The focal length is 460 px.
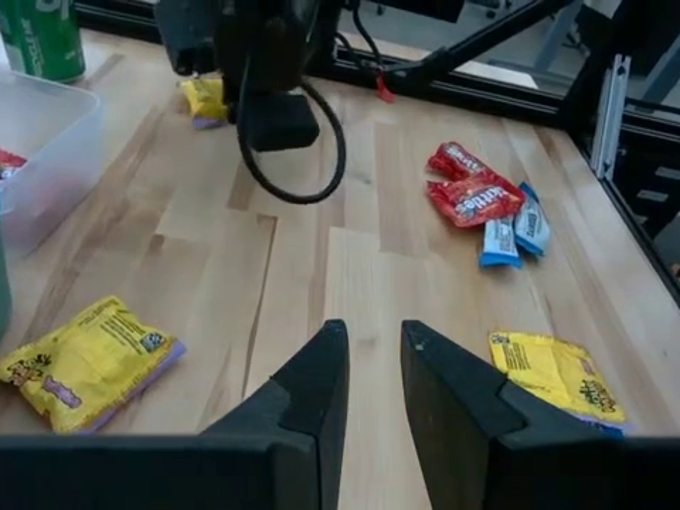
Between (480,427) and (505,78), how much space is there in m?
0.725

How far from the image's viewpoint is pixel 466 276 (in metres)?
0.378

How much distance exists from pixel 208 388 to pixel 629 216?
47.2cm

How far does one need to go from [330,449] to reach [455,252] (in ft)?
1.135

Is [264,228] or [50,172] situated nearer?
[50,172]

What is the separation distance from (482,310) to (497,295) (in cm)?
2.6

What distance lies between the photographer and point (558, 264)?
418 millimetres

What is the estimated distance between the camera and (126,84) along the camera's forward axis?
47.5 cm

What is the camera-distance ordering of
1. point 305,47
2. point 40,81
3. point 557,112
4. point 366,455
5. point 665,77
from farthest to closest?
1. point 665,77
2. point 557,112
3. point 40,81
4. point 305,47
5. point 366,455

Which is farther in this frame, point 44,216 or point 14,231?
point 44,216

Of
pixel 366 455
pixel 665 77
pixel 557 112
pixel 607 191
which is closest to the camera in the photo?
pixel 366 455

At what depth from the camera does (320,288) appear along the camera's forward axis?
0.335 meters

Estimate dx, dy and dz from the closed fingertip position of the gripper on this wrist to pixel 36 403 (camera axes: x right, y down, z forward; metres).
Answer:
(-0.159, 0.053, 0.113)

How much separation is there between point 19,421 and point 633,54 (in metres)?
0.697

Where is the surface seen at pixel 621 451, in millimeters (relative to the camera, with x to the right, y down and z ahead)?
(22, 15, 35)

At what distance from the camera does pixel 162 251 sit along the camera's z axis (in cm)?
32.7

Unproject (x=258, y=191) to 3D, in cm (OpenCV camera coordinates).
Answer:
(-7.1, -5.4, 39.7)

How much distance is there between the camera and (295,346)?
0.296 metres

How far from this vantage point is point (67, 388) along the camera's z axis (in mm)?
226

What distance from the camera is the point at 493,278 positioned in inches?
15.11

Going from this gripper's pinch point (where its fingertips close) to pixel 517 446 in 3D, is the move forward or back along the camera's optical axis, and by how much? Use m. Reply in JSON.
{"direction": "back", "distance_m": 0.056}

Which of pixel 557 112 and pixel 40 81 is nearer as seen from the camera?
pixel 40 81

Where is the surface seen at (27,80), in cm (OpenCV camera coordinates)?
(-23.1, -12.9, 33.3)

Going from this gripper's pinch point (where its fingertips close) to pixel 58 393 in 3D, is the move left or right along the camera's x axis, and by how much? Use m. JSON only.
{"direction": "left", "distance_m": 0.149}

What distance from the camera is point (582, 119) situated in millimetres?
612

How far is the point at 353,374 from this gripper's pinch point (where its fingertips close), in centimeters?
19.0

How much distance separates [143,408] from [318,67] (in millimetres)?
468
